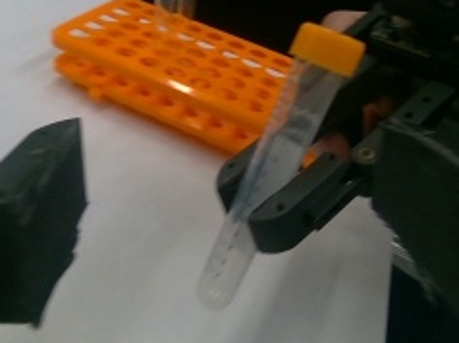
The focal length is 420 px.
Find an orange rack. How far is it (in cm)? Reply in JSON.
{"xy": [191, 76], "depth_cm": 32.8}
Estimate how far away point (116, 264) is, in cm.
24.0
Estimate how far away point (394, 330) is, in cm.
24.6
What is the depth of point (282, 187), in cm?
14.3
